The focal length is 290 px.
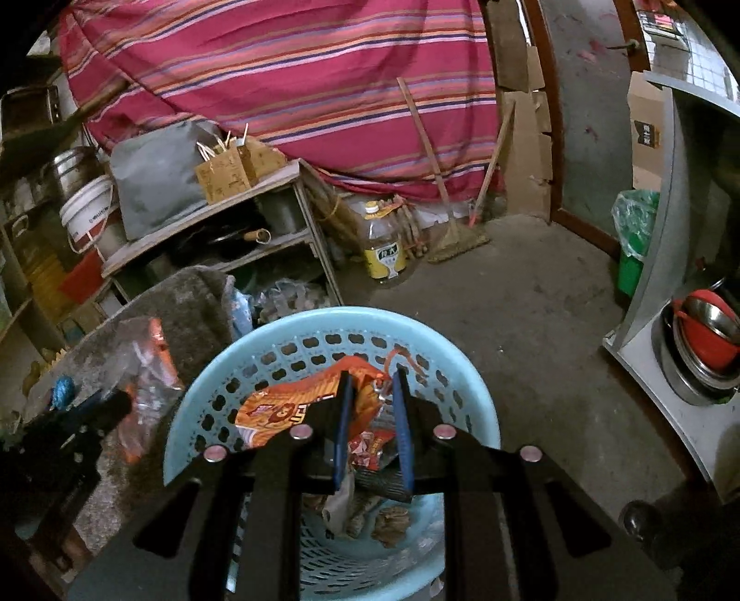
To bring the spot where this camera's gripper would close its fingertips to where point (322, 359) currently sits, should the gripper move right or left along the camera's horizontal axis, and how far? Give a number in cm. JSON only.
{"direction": "left", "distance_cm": 5.2}

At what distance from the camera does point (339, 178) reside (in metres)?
1.119

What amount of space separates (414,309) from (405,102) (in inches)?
34.30

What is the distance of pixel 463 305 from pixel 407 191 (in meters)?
0.592

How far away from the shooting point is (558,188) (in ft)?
3.641

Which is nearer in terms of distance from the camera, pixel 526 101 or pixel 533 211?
pixel 526 101

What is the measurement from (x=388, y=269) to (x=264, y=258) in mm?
481

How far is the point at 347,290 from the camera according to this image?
1.174m

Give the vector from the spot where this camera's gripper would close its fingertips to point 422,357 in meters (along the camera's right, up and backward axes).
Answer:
(0.041, -0.007, -0.099)

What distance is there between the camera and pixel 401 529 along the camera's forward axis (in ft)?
0.862

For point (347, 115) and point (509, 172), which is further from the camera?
point (509, 172)

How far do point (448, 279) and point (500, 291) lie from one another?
8.32 inches

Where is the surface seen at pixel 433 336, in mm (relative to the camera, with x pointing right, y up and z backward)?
(47, -25, -214)

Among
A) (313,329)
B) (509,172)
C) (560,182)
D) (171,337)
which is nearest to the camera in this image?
(313,329)

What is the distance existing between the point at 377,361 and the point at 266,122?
104.7 centimetres

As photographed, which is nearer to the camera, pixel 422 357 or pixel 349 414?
pixel 349 414

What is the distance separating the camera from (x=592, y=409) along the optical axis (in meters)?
0.551

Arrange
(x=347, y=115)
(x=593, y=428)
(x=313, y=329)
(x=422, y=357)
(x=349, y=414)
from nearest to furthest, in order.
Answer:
(x=349, y=414), (x=422, y=357), (x=313, y=329), (x=593, y=428), (x=347, y=115)

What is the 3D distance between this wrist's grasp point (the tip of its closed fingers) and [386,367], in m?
0.149

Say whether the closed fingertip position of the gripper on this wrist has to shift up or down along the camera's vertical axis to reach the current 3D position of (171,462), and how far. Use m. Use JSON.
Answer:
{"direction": "down", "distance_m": 0.088}

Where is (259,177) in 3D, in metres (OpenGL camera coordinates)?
(-0.345, 0.389, -0.770)

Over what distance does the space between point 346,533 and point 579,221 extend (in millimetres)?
1496

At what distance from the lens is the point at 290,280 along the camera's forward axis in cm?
101.3

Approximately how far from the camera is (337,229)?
1091 millimetres

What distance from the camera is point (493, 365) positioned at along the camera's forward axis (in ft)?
2.495

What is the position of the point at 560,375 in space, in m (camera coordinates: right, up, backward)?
(0.539, -0.204, -0.667)

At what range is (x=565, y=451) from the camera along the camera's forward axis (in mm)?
504
